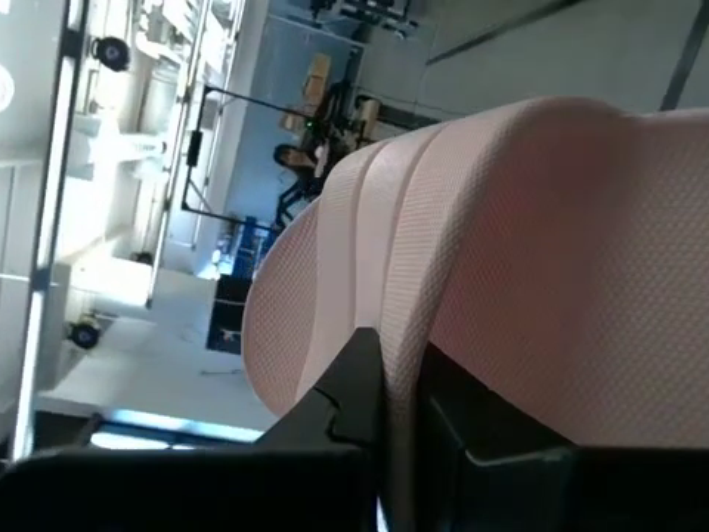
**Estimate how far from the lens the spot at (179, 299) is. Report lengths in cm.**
Approximately 482 centimeters

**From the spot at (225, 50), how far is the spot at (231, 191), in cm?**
Approximately 137 centimeters

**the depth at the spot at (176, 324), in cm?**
Approximately 483 centimeters

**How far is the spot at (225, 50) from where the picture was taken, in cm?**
Approximately 443 centimeters

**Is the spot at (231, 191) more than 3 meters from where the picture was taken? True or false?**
True

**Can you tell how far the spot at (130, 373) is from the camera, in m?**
Approximately 4.36 meters

